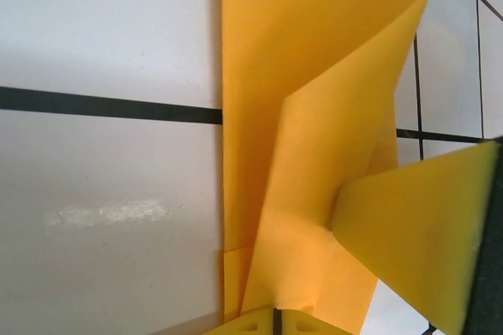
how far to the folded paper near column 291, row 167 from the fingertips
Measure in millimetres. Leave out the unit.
44
